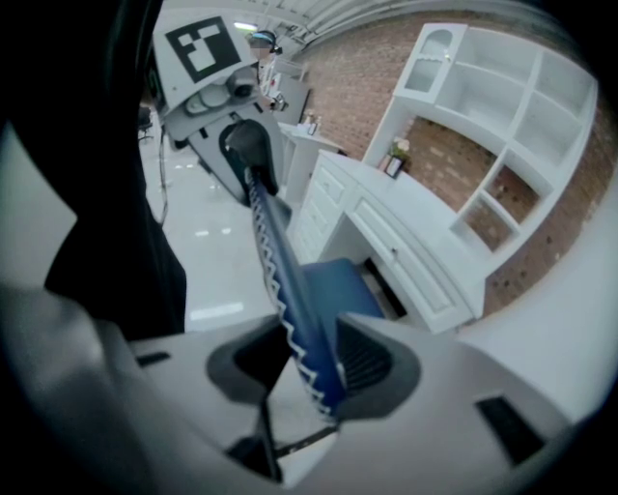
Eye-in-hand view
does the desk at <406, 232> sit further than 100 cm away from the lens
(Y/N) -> N
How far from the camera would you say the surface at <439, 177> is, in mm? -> 741 mm
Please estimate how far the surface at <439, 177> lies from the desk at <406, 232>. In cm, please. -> 75.4 cm
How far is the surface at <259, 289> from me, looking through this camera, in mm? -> 882 mm
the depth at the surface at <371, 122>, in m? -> 1.102 m
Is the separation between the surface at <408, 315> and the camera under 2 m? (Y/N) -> Y
